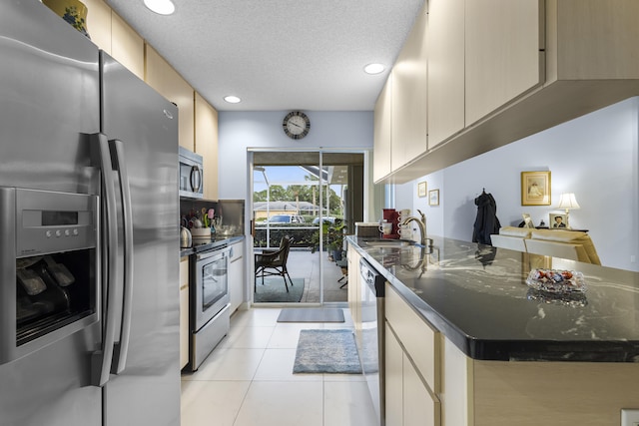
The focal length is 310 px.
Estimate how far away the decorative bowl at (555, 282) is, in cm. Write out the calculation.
Edge pixels: (525, 280), (584, 284)
Physical size: about 16.9 cm
Size in the image = sqrt((584 - 525)^2 + (284 - 280)^2) = 59 px
Depth = focal length * physical size / size in the image = 310 * 16.9 / 59 = 88.8 cm
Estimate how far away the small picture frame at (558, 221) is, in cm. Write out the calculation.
Edge pixels: (548, 219), (569, 219)
Physical size: about 31.3 cm
Size in the image = 569 - 548 = 21 px
Depth = focal length * physical size / size in the image = 310 * 31.3 / 21 = 462.0 cm
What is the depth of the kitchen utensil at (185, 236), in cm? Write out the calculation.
Edge pixels: (184, 226), (185, 248)
Physical size: about 18.2 cm
Size in the image = sqrt((185 - 184)^2 + (248 - 226)^2) = 22 px
Depth = focal length * physical size / size in the image = 310 * 18.2 / 22 = 256.5 cm
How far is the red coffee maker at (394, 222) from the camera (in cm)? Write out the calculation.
Edge pixels: (391, 208), (390, 238)
Physical size: about 30.4 cm
Size in the image = sqrt((391 - 390)^2 + (238 - 208)^2) = 30 px
Depth = focal length * physical size / size in the image = 310 * 30.4 / 30 = 314.1 cm
